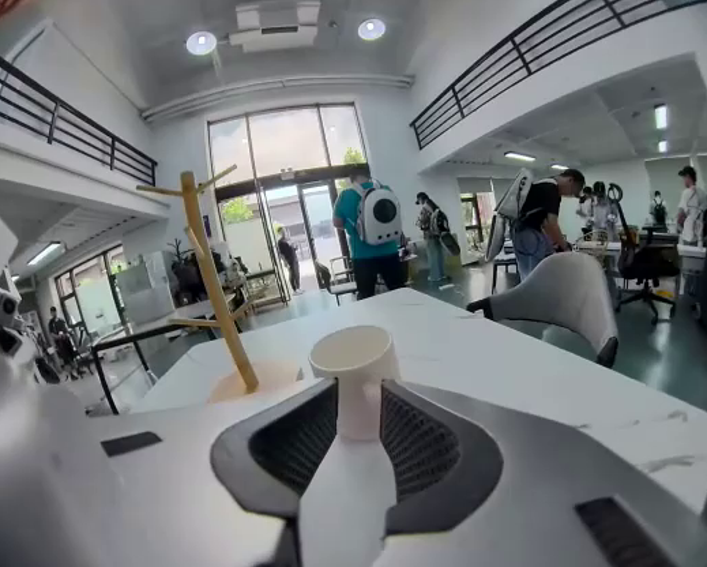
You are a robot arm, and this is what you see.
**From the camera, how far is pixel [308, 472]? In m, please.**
Pixel [308, 472] sits about 0.07 metres away.

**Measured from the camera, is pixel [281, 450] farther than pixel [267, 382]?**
no

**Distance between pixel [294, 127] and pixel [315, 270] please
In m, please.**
Looks like 3.24 metres.

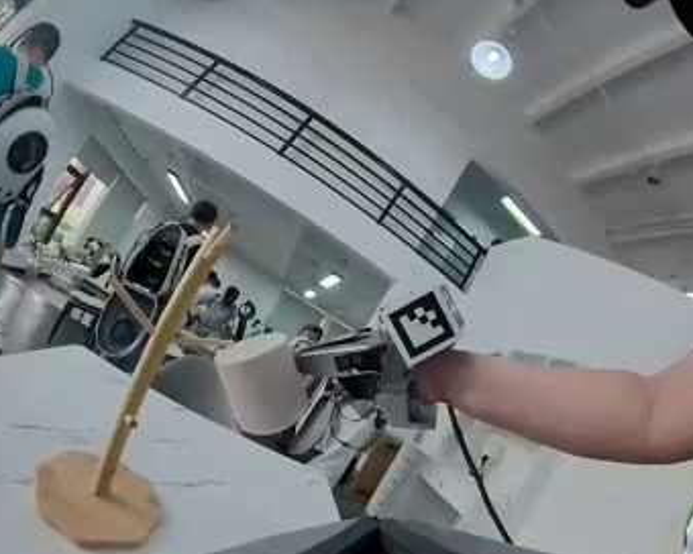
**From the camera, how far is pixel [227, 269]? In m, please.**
Pixel [227, 269] sits about 5.25 metres away.

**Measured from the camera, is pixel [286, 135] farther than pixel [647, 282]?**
yes

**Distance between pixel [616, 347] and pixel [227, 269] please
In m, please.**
Looks like 5.33 metres.

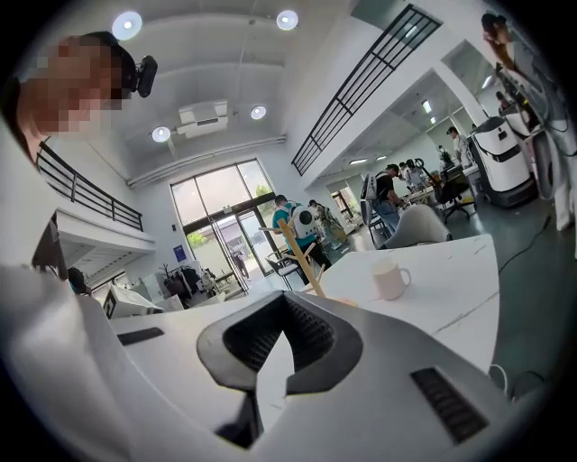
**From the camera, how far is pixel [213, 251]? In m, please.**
Pixel [213, 251] sits about 3.94 metres away.

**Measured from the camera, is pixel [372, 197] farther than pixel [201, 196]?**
no

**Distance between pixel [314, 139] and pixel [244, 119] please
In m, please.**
Looks like 2.52 metres.

